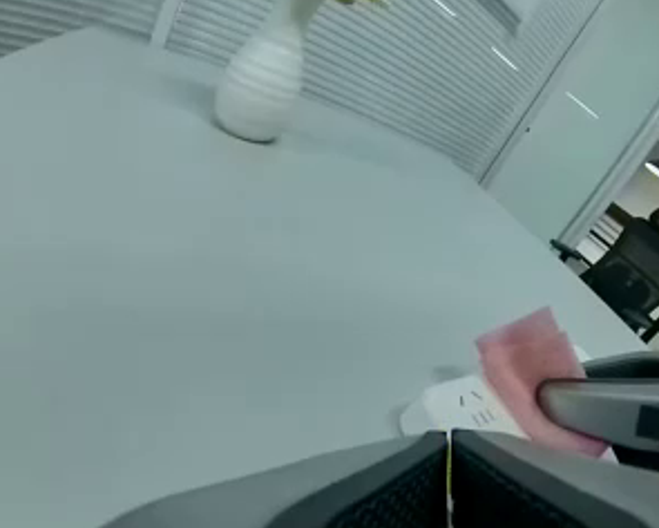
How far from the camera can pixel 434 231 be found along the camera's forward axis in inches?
17.43

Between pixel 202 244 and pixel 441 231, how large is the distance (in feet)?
1.045

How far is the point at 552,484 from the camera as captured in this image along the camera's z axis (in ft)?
0.188

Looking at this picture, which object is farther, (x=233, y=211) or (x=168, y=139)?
(x=168, y=139)

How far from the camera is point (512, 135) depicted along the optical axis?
1091 mm

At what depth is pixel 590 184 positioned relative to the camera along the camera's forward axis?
1451 mm

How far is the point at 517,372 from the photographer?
7.08 inches

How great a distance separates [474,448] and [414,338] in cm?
16.5

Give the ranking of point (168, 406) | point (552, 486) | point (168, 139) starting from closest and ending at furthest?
point (552, 486) < point (168, 406) < point (168, 139)

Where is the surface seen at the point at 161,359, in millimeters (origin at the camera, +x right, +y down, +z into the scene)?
(-85, 46, 171)

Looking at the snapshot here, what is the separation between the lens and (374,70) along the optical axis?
84.6 cm

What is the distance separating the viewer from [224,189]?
325mm

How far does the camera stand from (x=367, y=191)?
46.0 centimetres

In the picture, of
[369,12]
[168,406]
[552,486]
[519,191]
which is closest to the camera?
[552,486]

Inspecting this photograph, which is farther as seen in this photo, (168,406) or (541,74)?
(541,74)

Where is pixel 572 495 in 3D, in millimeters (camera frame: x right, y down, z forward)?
(48, 52, 51)

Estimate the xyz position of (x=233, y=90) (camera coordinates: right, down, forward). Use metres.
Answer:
(-0.124, -0.203, 0.401)

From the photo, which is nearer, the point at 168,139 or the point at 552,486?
the point at 552,486

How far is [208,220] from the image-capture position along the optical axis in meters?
0.277

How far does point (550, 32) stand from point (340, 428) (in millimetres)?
1312

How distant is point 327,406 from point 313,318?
0.216ft

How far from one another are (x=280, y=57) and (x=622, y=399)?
0.462m

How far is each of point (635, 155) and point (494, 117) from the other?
3.742ft
